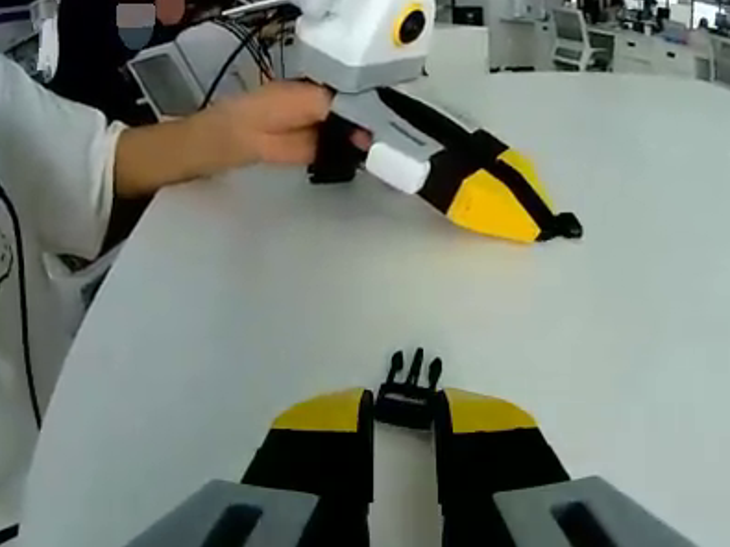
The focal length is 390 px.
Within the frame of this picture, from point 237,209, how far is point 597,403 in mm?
257

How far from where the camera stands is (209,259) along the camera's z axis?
0.23 metres

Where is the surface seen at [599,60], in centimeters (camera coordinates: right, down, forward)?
(190.9, -172.0, 242.0)

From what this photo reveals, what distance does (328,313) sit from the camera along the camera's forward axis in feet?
0.60

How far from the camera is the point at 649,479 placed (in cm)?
9.2

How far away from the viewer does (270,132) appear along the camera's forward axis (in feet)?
0.81

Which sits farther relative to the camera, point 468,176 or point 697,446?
point 468,176

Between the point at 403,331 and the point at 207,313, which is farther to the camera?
the point at 207,313

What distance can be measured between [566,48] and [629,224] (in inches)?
136.23

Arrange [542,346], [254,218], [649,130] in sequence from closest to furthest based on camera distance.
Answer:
[542,346] → [254,218] → [649,130]

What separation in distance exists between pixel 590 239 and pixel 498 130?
0.700 ft

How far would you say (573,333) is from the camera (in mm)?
152

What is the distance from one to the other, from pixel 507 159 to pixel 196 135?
0.24 meters

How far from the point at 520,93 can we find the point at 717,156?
309 millimetres

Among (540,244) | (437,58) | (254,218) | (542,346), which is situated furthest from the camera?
(437,58)

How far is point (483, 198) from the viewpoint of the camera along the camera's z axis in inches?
7.51

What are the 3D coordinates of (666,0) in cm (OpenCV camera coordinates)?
(400.8, -357.6, 306.9)

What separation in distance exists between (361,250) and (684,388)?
18.0 cm

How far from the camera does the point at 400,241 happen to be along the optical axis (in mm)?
225

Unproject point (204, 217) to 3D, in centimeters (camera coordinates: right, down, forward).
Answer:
(-12.2, -3.9, 27.5)

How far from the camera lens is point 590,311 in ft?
0.53

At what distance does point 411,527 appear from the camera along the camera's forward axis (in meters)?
0.10
